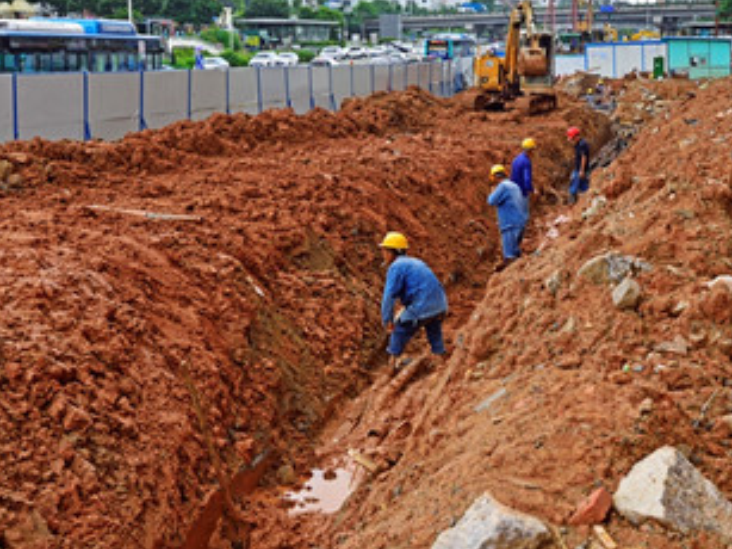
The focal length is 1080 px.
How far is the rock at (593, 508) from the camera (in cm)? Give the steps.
Opposite edges: (571, 524), (606, 489)
True size ≈ 25.8 cm
Size in pixels = √((606 - 571)² + (524 - 489)²) = 49 px
Depth = focal length · true size / size in pixels = 1080 · 25.8 / 49 = 568.7 cm
